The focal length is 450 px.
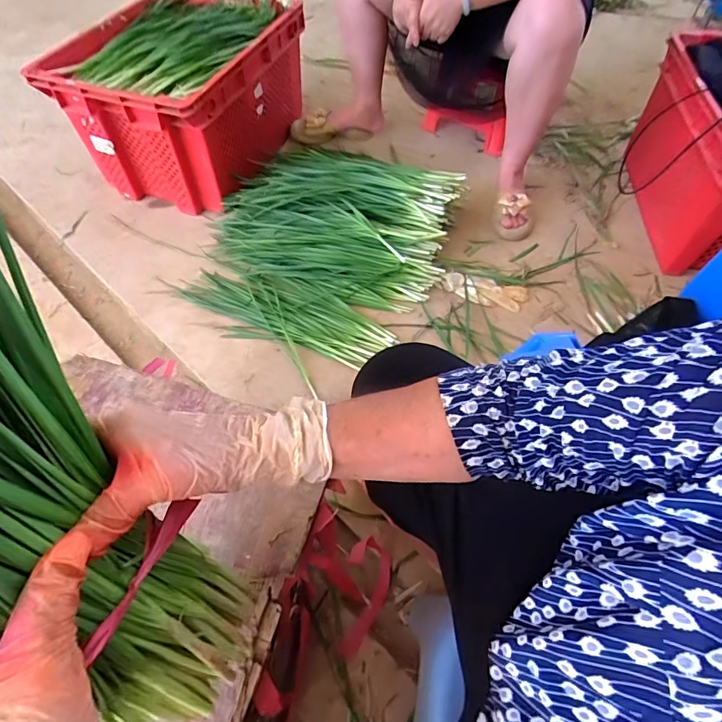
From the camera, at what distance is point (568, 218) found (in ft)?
3.97

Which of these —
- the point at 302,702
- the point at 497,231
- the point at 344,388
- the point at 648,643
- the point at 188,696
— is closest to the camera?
the point at 648,643

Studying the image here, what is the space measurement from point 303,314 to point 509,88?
666mm

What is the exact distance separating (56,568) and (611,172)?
5.058ft

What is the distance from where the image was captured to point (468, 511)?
0.39 m

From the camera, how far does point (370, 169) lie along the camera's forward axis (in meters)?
1.10

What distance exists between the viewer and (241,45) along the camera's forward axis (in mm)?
1112

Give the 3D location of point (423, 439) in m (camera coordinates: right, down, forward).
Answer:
(0.045, 0.056, 0.321)

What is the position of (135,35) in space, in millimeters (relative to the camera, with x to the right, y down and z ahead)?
(-575, -830, 1142)

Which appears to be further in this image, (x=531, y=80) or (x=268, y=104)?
(x=268, y=104)

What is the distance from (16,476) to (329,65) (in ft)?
6.50

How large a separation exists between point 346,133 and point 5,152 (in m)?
1.03

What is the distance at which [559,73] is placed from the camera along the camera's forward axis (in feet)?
3.20

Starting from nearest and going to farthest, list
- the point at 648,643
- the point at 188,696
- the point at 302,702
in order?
the point at 648,643 → the point at 188,696 → the point at 302,702

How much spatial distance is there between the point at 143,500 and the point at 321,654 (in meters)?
0.55

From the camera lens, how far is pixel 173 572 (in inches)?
11.93

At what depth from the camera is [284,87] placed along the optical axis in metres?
1.35

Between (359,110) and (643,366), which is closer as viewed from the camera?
(643,366)

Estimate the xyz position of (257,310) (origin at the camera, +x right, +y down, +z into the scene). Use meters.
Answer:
(-0.239, -0.116, 1.030)

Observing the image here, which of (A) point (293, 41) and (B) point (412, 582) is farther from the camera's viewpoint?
(A) point (293, 41)

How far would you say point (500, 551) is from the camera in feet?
1.26

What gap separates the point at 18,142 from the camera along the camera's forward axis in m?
1.42

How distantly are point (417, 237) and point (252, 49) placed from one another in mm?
614
